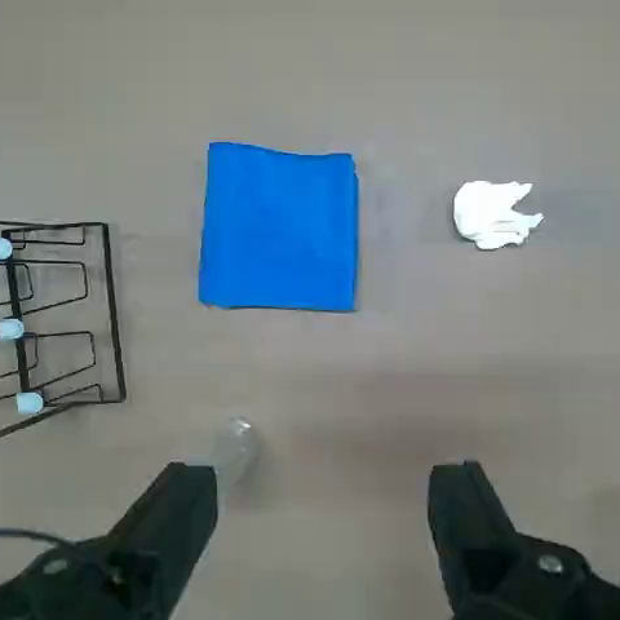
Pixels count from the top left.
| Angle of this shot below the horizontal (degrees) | 81 |
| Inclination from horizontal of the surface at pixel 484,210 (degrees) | 6 |
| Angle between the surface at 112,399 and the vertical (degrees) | 90 |
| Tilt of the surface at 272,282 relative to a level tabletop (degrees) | 3 |
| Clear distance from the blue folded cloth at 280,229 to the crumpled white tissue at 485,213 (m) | 0.113 |
